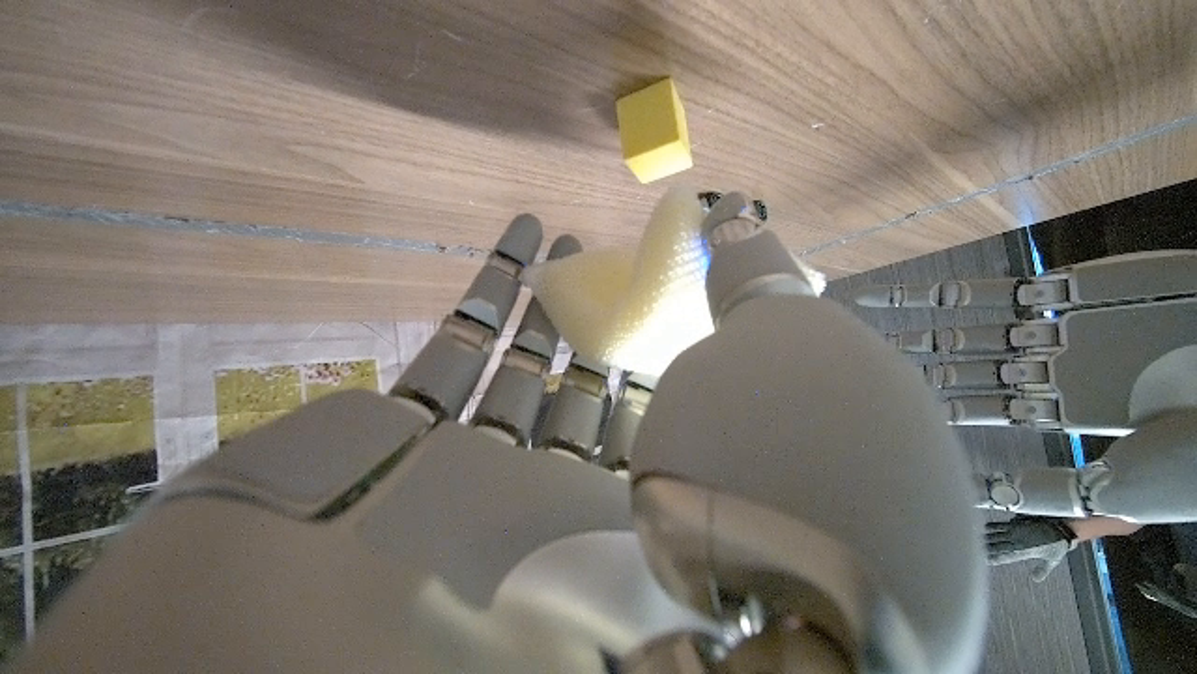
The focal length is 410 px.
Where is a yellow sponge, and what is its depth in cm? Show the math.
Location: (655, 139)
Endpoints: (621, 142), (685, 121)
Size in the image = √((685 - 621)² + (142 - 121)²) = 67 px
Actual size ≈ 2.6 cm
Depth = focal length × actual size / size in the image = 410 × 2.6 / 67 = 15.9 cm
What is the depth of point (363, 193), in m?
0.220
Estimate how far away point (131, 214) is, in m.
0.210
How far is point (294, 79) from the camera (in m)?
0.144
